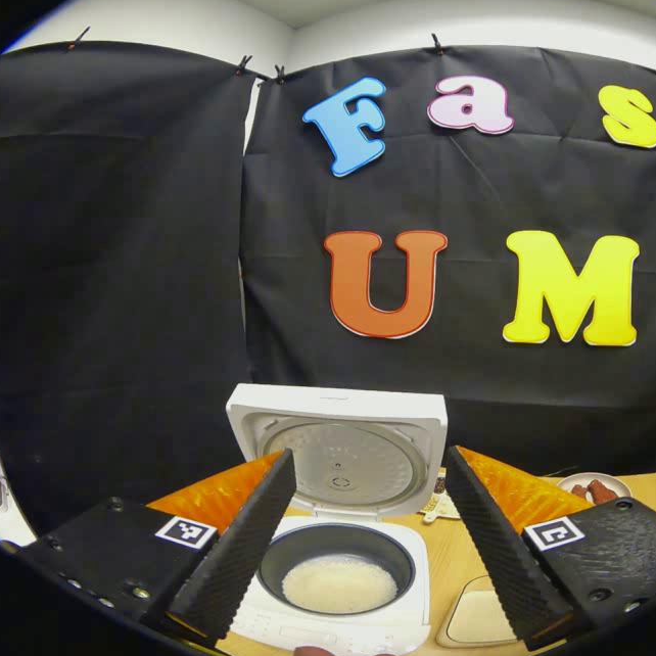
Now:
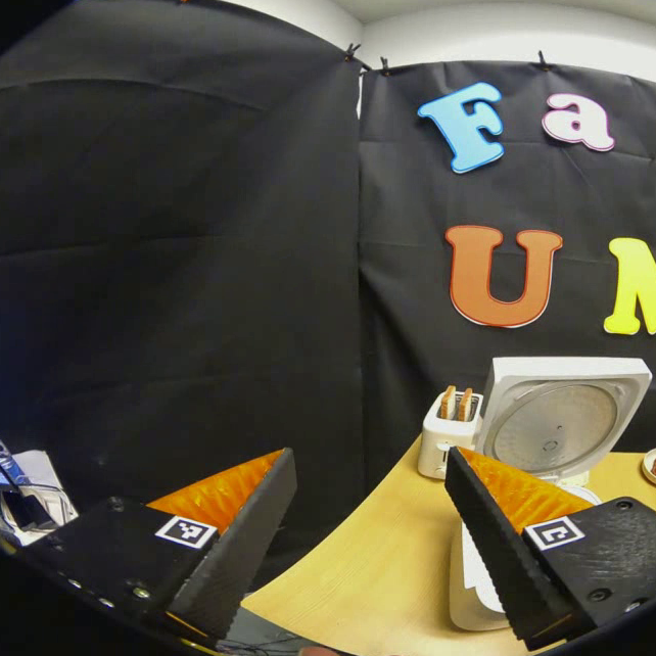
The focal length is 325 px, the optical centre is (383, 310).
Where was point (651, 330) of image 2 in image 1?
[565, 337]
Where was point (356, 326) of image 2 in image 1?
[247, 339]
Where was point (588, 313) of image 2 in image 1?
[484, 319]
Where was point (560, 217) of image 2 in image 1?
[447, 213]
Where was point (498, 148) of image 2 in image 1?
[379, 145]
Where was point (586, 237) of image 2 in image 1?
[478, 234]
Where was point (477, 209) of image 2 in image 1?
[358, 213]
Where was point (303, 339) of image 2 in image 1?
[189, 353]
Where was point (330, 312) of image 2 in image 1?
[216, 326]
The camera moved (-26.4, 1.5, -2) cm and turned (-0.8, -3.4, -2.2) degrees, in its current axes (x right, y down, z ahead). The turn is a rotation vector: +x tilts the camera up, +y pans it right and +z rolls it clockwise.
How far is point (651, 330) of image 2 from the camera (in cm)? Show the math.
Same point in image 1: (565, 337)
Lens distortion: too large to triangulate
Depth by eye ~ 65.9 cm
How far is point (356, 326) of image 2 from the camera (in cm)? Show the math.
Same point in image 1: (247, 339)
Lens distortion: too large to triangulate
Depth by eye ~ 91.7 cm
